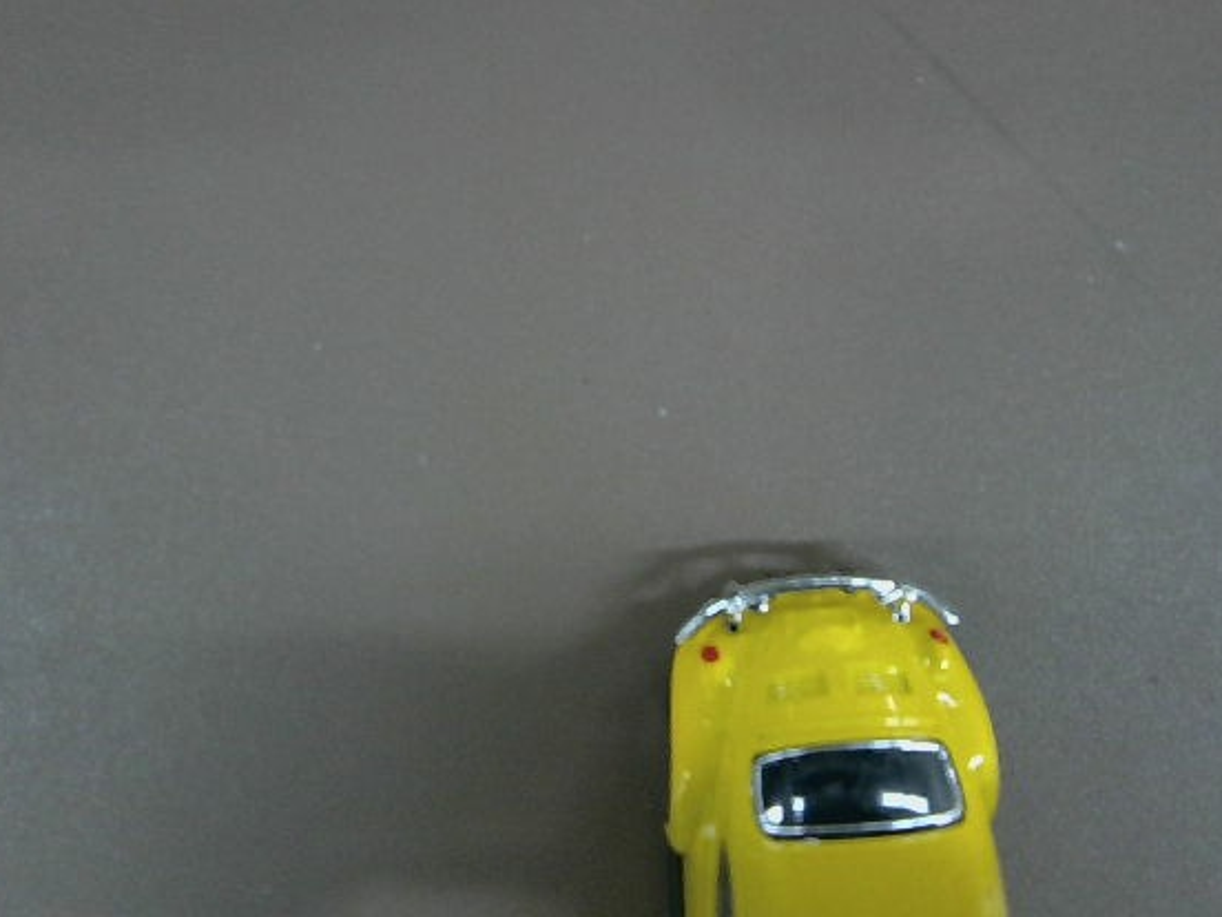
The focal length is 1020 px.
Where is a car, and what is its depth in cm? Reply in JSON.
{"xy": [833, 749], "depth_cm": 13.2}
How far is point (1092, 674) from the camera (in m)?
0.162
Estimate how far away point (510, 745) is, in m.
0.160
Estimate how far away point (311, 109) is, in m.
0.161
